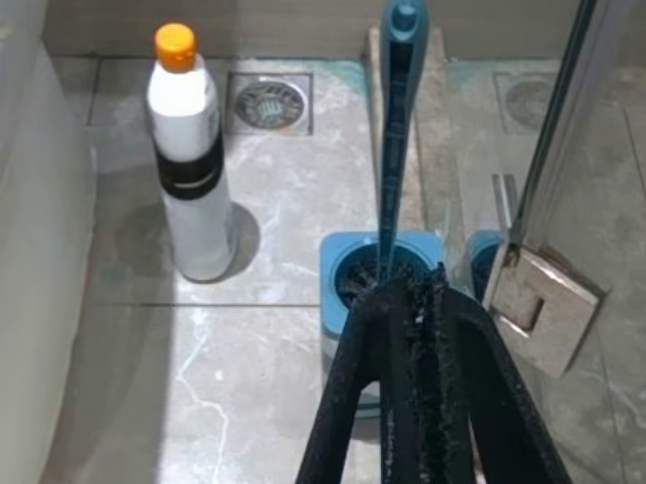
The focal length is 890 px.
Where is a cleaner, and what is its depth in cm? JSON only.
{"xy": [180, 87], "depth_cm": 66.4}
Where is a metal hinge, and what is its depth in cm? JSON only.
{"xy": [541, 305], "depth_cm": 49.3}
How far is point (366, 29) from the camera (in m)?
0.93
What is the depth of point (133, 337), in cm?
80.3
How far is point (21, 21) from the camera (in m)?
0.51
